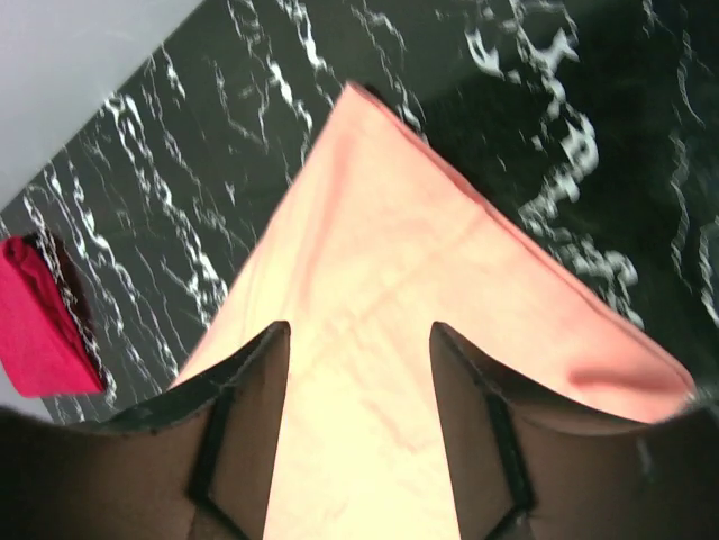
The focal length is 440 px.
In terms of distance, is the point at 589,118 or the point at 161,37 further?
the point at 161,37

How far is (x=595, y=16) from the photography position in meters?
0.22

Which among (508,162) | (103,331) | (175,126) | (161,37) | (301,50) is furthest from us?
(103,331)

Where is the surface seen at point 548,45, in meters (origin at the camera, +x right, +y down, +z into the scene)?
(0.098, -0.121, 0.230)

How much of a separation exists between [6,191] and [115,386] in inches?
10.72

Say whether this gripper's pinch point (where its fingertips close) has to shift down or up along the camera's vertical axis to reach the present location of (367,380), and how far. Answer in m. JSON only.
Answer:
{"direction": "down", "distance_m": 0.068}

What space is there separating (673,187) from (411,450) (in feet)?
0.87

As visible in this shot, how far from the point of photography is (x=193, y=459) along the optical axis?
0.197ft

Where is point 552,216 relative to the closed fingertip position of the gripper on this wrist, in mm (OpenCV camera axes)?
(112, -53, 108)

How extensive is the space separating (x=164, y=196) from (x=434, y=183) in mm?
267

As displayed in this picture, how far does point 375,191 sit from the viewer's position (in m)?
0.30

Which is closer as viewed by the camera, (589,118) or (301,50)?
(589,118)

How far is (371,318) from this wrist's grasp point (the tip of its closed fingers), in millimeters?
191

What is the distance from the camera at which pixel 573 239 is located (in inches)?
10.03

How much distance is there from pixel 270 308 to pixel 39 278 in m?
0.37

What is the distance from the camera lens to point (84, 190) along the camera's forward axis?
0.47 m

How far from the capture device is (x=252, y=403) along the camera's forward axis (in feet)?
0.30

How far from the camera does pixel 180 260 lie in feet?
1.41

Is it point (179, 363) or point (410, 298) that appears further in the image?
point (179, 363)

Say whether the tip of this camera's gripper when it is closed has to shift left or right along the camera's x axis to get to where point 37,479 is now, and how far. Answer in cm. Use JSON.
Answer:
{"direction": "left", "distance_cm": 2.6}

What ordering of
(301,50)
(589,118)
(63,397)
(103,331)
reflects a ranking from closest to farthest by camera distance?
1. (589,118)
2. (301,50)
3. (103,331)
4. (63,397)

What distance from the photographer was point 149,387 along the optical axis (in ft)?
1.76

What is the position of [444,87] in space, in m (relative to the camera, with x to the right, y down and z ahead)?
(0.048, -0.112, 0.262)

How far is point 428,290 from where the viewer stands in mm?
309

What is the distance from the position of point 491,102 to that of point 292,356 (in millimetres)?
258

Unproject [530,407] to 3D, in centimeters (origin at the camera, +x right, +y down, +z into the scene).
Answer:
(2.9, 2.3, 7.7)

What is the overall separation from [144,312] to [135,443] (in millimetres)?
497
